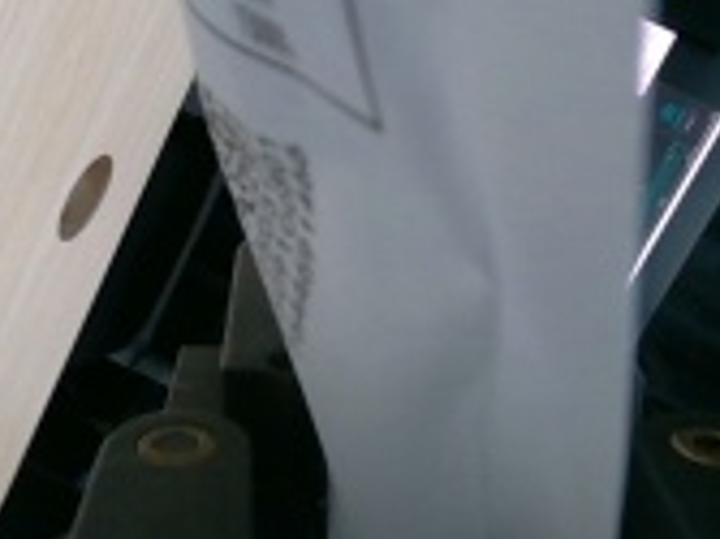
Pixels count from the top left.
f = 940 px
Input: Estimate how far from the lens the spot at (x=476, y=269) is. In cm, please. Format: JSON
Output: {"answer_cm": 6.4}
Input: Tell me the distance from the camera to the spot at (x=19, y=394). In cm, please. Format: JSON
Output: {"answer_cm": 52.7}
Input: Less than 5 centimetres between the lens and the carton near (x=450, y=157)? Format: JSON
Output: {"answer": false}
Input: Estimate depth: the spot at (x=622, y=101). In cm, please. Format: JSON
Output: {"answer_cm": 5.3}
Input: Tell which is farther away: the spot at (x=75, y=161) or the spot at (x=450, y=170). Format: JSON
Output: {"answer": "spot at (x=75, y=161)"}
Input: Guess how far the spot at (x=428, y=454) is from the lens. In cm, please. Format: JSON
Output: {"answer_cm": 7.4}
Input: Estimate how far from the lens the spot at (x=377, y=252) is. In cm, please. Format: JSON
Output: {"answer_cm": 6.7}
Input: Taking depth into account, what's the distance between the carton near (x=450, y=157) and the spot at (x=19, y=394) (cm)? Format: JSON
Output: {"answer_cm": 51.4}
